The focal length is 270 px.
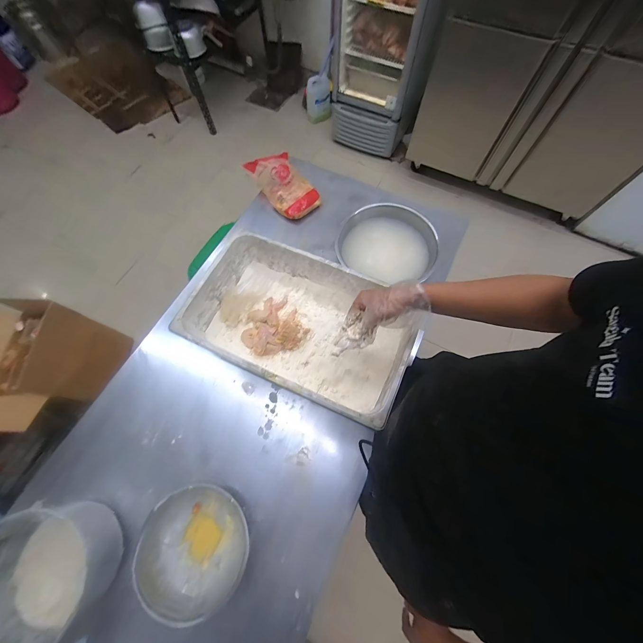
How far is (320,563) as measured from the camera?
24.18 inches

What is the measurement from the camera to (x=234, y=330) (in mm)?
776

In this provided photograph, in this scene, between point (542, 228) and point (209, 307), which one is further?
point (542, 228)

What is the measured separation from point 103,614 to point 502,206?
273.1 cm

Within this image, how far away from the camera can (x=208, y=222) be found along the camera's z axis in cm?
232.6

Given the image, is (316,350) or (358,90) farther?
(358,90)

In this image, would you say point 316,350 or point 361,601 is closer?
point 316,350

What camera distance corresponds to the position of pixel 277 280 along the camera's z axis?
0.83 metres

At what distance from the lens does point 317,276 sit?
76.0cm

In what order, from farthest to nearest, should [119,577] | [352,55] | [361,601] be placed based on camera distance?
1. [352,55]
2. [361,601]
3. [119,577]

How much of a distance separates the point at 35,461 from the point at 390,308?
2026 mm

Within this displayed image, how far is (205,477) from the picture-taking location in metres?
0.64

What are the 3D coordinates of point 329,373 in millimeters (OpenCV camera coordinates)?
(22, 137, 714)

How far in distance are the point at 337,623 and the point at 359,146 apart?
10.140 ft

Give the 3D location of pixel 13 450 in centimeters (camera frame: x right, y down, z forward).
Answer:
(-157.8, 66.2, 139.6)

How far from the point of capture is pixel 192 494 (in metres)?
0.59

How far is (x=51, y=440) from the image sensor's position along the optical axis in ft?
4.95

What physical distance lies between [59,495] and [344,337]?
69.2 centimetres

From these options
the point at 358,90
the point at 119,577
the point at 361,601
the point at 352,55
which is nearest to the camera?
the point at 119,577

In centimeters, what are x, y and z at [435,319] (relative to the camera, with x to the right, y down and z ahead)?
(22.6, -0.3, 54.3)

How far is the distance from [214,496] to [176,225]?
7.433ft

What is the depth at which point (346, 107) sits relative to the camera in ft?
6.88

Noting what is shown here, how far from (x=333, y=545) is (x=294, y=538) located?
92 millimetres
